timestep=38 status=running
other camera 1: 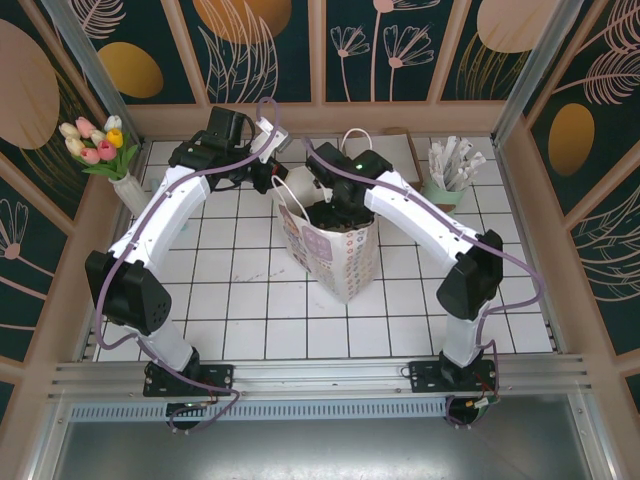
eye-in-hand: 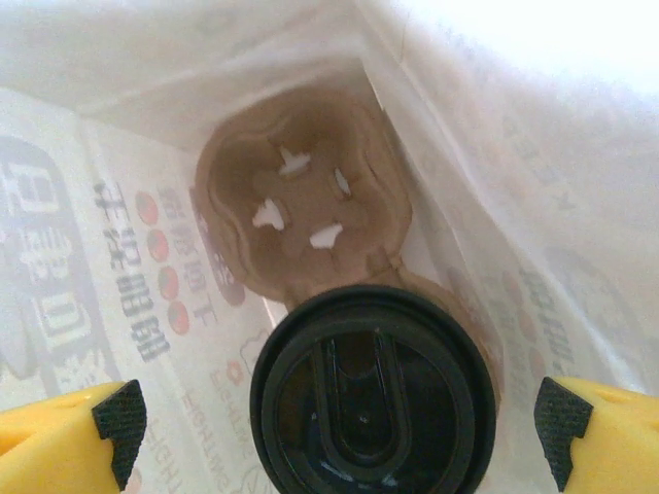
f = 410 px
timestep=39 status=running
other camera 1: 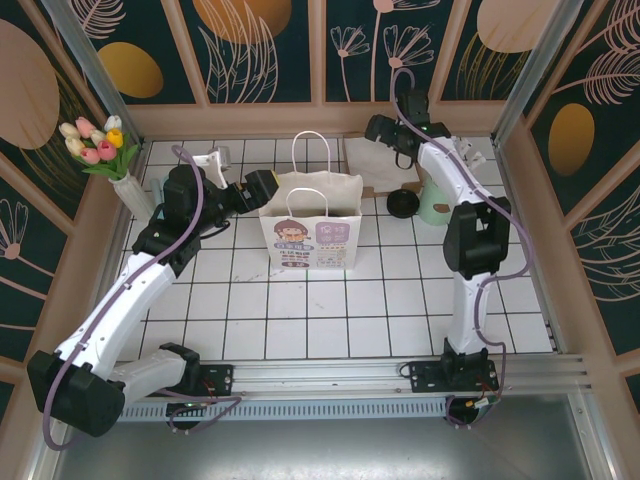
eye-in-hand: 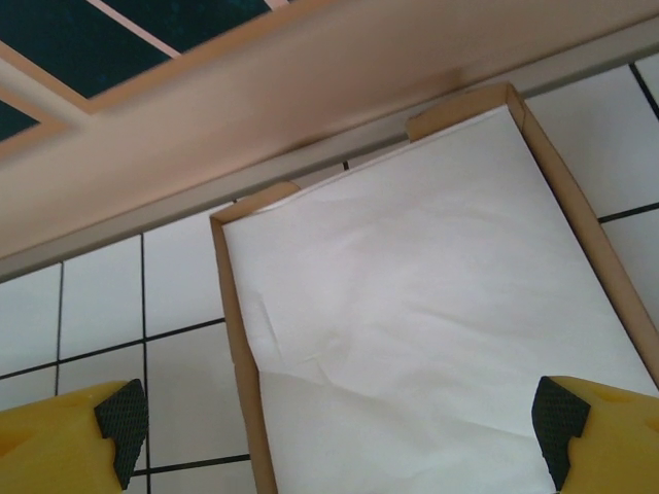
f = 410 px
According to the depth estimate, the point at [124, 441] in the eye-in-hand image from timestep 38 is 8.6 cm from the camera.
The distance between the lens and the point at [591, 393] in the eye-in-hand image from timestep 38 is 7.9 cm.
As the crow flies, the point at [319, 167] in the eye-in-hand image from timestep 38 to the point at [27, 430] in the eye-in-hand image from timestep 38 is 20.4 cm.
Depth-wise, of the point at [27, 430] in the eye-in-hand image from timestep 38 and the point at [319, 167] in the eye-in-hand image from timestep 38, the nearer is the point at [27, 430] in the eye-in-hand image from timestep 38.
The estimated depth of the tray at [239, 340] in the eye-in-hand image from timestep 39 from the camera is 25.6 cm.
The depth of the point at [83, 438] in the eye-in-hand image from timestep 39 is 7.2 cm.
